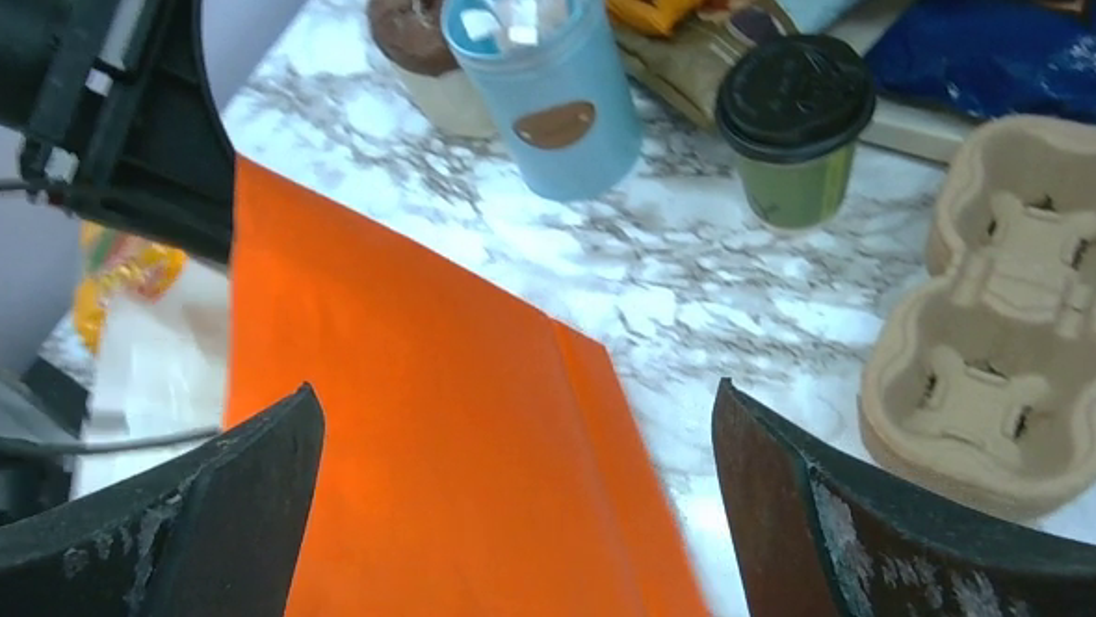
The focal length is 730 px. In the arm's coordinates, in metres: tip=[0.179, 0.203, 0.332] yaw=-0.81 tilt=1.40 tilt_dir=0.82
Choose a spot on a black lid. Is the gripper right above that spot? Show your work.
Black lid: pixel (795, 99)
Going straight down, the gripper lands at: (700, 605)
Error right in the picture ~ 0.095 m
Error up in the picture ~ 0.253 m
Picture right, in the arm's axes = (cos(yaw), sin(yaw)) = (cos(-0.81), sin(-0.81)) = (0.689, -0.724)
Picture up, in the arm's axes = (-sin(yaw), cos(yaw)) = (0.724, 0.689)
Move = error right * picture right + error up * picture up = 0.095 * (0.689, -0.724) + 0.253 * (0.724, 0.689) = (0.249, 0.106) m
Target = tip + move = (0.179, 0.203) + (0.249, 0.106) = (0.428, 0.309) m
Distance to move = sqrt(0.249**2 + 0.106**2) = 0.271 m
Lined up (within 0.02 m)? 0.271 >= 0.02, so no
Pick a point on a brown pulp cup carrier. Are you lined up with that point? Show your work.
Brown pulp cup carrier: pixel (994, 383)
Going straight down, the gripper lands at: (700, 605)
Error right in the picture ~ 0.167 m
Error up in the picture ~ 0.099 m
Picture right, in the arm's axes = (cos(yaw), sin(yaw)) = (cos(-0.81), sin(-0.81)) = (0.689, -0.724)
Picture up, in the arm's axes = (-sin(yaw), cos(yaw)) = (0.724, 0.689)
Move = error right * picture right + error up * picture up = 0.167 * (0.689, -0.724) + 0.099 * (0.724, 0.689) = (0.187, -0.053) m
Target = tip + move = (0.179, 0.203) + (0.187, -0.053) = (0.366, 0.150) m
Distance to move = sqrt(0.187**2 + (-0.053)**2) = 0.194 m
Lined up (within 0.02 m)? 0.194 >= 0.02, so no
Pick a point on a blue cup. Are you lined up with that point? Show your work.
Blue cup: pixel (558, 95)
Going straight down, the gripper lands at: (700, 605)
Error right in the picture ~ -0.046 m
Error up in the picture ~ 0.302 m
Picture right, in the arm's axes = (cos(yaw), sin(yaw)) = (cos(-0.81), sin(-0.81)) = (0.689, -0.724)
Picture up, in the arm's axes = (-sin(yaw), cos(yaw)) = (0.724, 0.689)
Move = error right * picture right + error up * picture up = -0.046 * (0.689, -0.724) + 0.302 * (0.724, 0.689) = (0.187, 0.241) m
Target = tip + move = (0.179, 0.203) + (0.187, 0.241) = (0.366, 0.444) m
Distance to move = sqrt(0.187**2 + 0.241**2) = 0.305 m
Lined up (within 0.02 m)? 0.305 >= 0.02, so no
